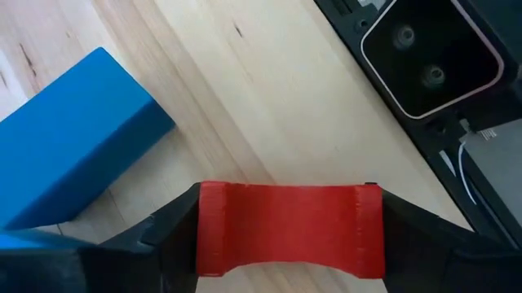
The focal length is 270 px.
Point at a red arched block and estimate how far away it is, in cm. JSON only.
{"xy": [290, 228], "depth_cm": 8.9}
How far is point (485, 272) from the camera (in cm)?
5.3
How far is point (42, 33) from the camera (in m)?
0.121
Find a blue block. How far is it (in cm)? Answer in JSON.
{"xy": [77, 139], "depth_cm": 8.6}
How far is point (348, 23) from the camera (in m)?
0.130
